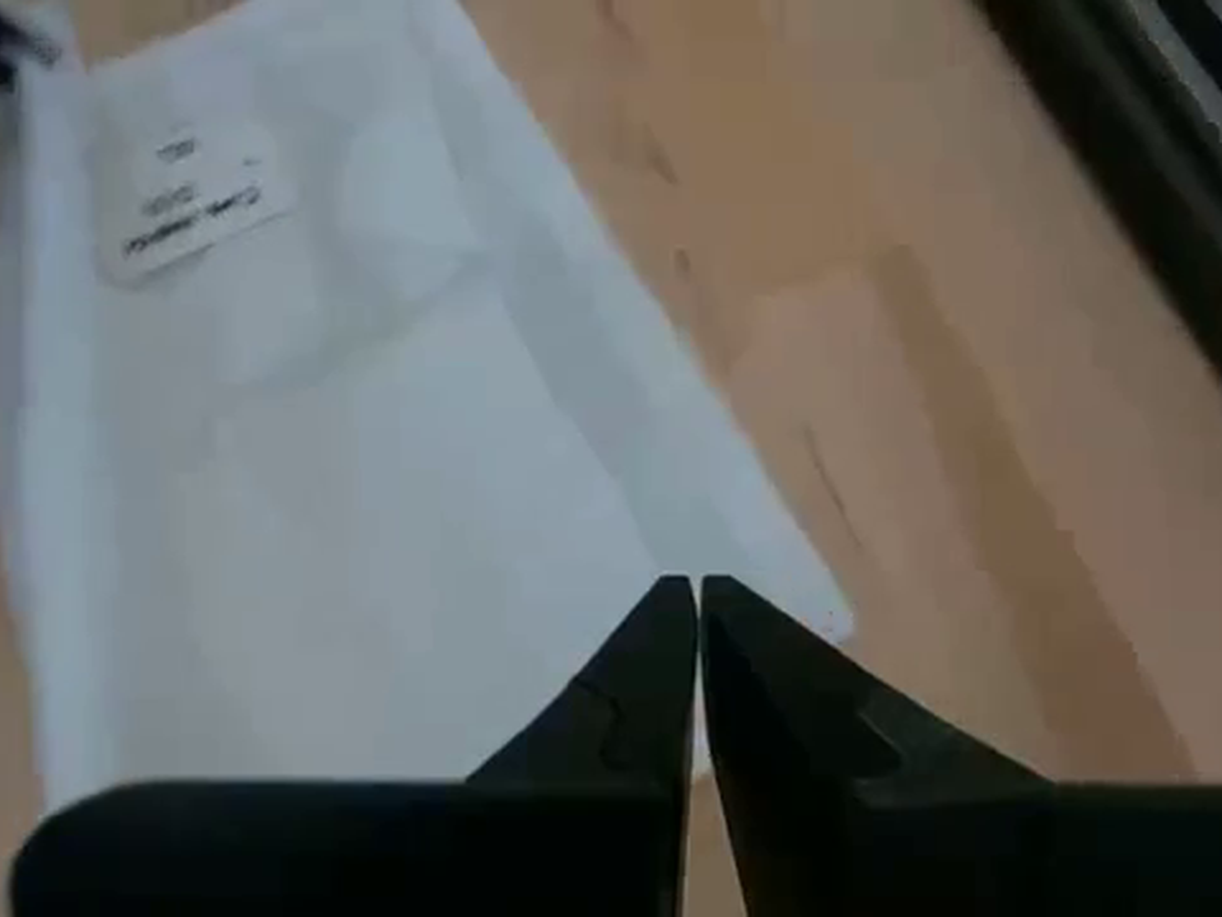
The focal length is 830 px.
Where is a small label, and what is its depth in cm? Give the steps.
Position in the image: (197, 182)
Edges: (101, 229), (274, 149)
Span in pixels = sqrt((274 - 101)^2 + (229 - 149)^2) = 191 px
Real span ≈ 5.0 cm
Depth = focal length * real span / span in pixels = 830 * 5.0 / 191 = 21.7 cm
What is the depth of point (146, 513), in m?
0.193
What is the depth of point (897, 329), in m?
0.202
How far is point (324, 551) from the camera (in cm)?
18.8
